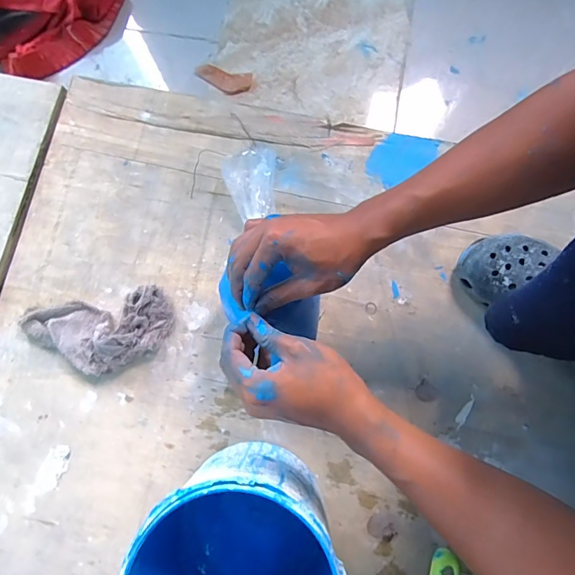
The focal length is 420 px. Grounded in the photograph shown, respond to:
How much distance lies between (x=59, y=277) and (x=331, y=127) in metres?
0.426

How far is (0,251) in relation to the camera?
559mm

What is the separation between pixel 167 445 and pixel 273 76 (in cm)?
59.5

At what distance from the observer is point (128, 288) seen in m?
0.561

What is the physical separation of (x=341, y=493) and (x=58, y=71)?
2.619 feet

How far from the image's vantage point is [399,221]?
36.8 centimetres

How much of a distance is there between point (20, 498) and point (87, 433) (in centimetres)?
10.7

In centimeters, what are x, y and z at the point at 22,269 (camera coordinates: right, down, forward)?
(-35.9, -2.4, 56.8)

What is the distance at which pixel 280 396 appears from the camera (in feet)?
1.132

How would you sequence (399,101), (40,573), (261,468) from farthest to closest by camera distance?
1. (399,101)
2. (40,573)
3. (261,468)

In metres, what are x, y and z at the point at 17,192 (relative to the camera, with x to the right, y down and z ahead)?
(-0.369, -0.130, 0.575)

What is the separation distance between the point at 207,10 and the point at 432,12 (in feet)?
1.258

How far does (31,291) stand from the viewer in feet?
1.841

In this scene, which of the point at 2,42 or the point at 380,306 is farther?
the point at 2,42

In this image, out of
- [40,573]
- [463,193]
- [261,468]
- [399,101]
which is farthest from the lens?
[399,101]

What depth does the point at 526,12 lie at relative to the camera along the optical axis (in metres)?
0.693

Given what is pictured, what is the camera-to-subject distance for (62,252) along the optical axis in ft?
1.877

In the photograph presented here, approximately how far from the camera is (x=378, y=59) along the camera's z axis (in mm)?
705

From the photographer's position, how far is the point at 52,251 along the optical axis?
57.2cm

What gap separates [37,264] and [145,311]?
16.9 cm

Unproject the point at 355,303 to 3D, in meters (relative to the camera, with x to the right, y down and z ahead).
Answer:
(0.090, 0.021, 0.556)

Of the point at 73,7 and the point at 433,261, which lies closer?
the point at 433,261

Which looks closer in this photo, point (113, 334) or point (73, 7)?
point (113, 334)
